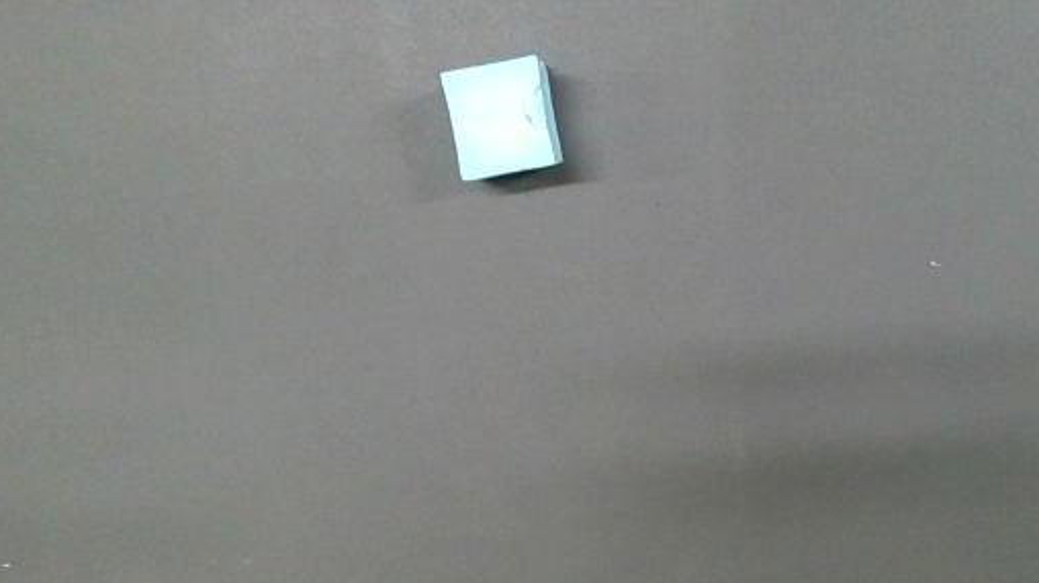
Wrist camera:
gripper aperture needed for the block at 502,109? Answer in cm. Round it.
6 cm.
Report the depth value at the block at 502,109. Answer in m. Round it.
0.47 m.
